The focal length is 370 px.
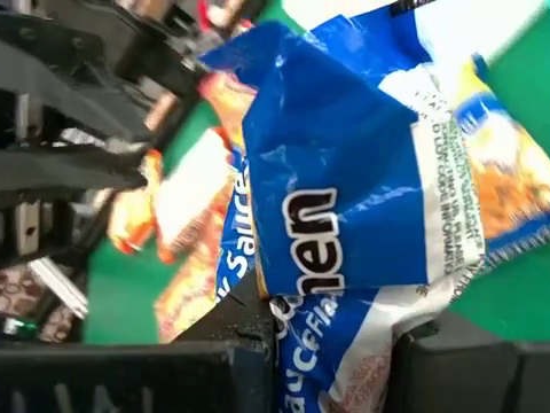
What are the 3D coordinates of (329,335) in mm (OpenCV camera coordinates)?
(10, 23, 68)

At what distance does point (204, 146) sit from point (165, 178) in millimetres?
149

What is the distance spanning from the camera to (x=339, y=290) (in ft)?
0.220

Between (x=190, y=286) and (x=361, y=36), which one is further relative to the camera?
(x=190, y=286)

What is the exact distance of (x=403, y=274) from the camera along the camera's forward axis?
2.49 inches

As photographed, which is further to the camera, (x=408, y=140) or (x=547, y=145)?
(x=547, y=145)

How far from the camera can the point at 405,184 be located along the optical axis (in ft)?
0.203

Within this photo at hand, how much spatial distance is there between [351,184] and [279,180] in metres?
0.013

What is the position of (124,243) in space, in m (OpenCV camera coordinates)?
(-0.203, 0.050, 0.510)

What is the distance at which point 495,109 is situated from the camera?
19.2 centimetres

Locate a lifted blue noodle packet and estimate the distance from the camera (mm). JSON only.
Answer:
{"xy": [380, 196], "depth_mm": 63}

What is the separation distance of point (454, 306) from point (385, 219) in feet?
0.532

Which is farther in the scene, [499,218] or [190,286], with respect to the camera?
[190,286]

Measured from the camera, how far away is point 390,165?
0.062 metres

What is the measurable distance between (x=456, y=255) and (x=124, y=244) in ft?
1.666

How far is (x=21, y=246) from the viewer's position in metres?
0.206

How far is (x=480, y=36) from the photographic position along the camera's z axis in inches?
8.80

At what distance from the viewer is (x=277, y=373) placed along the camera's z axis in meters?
0.073
